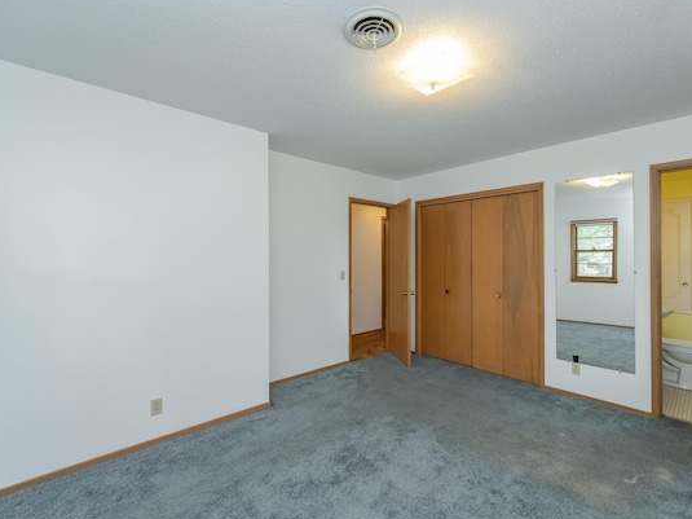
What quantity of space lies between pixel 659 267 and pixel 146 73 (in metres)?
4.03

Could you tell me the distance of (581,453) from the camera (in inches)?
85.8

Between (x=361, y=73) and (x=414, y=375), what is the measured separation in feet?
10.1

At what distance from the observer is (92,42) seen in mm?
1845

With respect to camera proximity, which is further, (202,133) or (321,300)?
(321,300)

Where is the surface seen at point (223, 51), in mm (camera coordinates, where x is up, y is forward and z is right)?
(1135, 1873, -661)

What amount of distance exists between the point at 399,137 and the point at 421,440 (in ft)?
8.44

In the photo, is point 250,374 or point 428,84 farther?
point 250,374

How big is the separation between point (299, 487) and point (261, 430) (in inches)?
30.9

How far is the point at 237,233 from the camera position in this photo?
2.96 m

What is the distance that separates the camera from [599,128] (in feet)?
9.17

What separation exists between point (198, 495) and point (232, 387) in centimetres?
99

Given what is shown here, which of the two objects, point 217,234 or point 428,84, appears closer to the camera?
point 428,84

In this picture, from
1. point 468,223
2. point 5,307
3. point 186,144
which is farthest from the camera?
point 468,223

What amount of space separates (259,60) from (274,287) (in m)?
2.27

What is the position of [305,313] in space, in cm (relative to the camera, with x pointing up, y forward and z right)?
(-63, 392, -45)

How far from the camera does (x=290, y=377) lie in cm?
375

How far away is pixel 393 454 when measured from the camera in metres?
2.26

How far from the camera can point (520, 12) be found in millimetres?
1470

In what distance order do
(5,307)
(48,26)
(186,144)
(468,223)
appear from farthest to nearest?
1. (468,223)
2. (186,144)
3. (5,307)
4. (48,26)

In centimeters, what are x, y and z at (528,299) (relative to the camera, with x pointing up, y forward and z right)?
(-43, 347, 197)

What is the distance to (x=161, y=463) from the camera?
228 cm

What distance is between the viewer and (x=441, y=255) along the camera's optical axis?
4.36 meters
